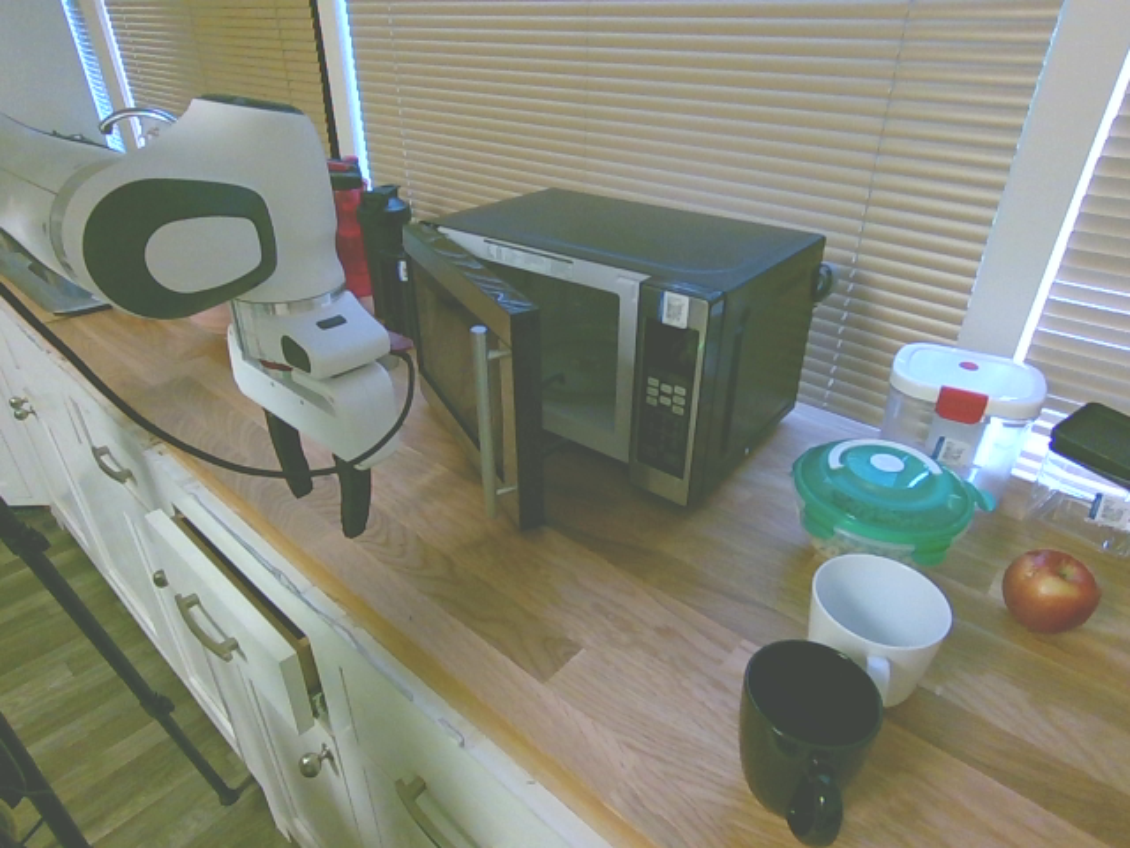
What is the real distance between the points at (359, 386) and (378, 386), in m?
0.016
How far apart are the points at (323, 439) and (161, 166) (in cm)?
22.1
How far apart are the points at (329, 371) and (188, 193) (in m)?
0.139
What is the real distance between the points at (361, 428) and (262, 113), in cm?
21.7
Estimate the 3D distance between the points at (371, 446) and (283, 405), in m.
0.111
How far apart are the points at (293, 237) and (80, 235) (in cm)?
12.4
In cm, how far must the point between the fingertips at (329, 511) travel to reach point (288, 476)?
5.1
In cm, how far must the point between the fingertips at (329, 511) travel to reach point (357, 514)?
5.6
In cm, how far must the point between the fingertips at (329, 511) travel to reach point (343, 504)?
6.2
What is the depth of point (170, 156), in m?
0.423
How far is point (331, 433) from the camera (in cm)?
54.5
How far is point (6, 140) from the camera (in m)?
0.436
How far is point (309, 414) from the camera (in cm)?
55.7
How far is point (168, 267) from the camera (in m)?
0.416
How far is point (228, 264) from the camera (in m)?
0.441
